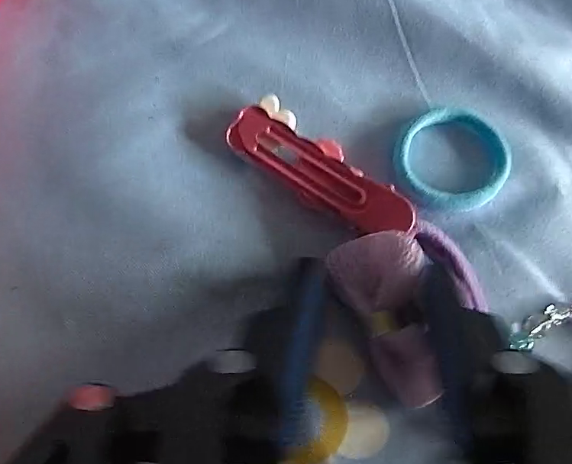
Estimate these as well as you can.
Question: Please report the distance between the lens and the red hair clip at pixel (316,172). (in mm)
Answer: 131 millimetres.

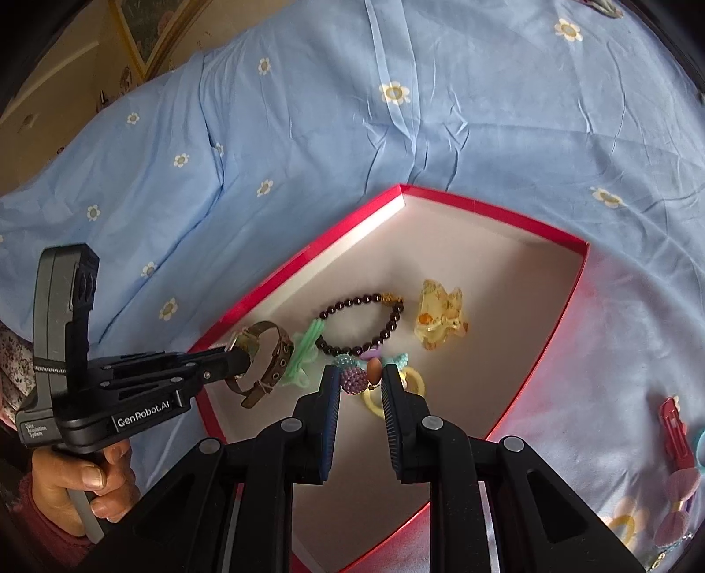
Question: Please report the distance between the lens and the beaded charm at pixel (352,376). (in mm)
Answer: 125 millimetres.

